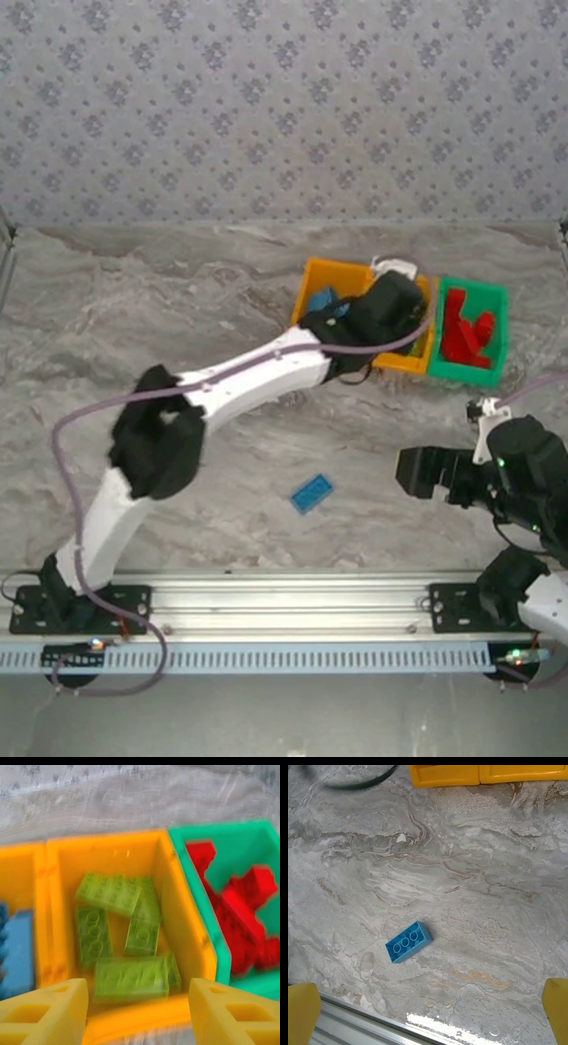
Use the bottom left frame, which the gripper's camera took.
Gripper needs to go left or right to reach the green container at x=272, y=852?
It's right for the green container at x=272, y=852.
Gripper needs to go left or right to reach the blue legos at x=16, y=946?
It's left for the blue legos at x=16, y=946.
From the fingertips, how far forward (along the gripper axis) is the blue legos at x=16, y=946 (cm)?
That'd be 8.4 cm.
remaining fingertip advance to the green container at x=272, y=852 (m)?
0.180 m more.
